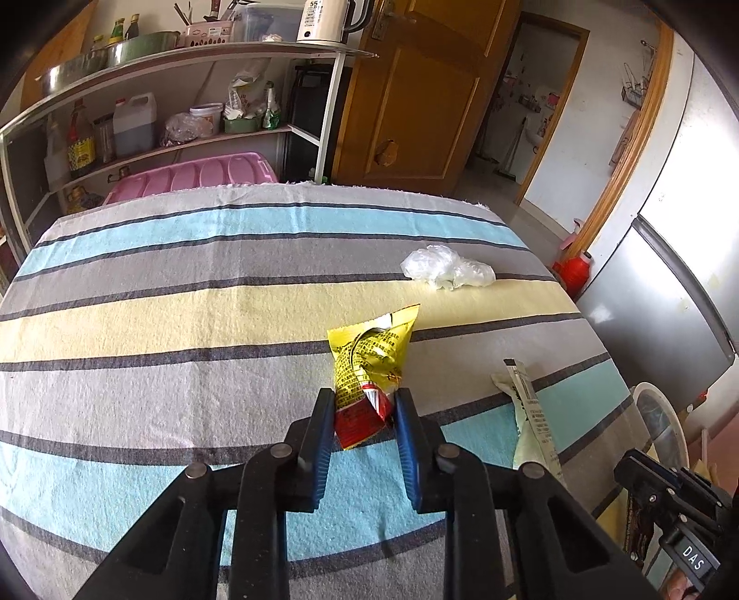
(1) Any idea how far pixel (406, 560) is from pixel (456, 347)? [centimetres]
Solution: 12.2 centimetres.
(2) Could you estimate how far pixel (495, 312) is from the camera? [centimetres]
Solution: 19.7 centimetres.
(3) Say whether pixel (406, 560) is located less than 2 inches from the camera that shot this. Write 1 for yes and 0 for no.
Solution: 0
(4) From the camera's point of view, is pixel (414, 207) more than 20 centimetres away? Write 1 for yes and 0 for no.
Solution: 1
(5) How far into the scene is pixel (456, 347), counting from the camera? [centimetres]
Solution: 16.6 centimetres.
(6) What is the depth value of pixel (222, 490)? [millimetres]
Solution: 64 millimetres.
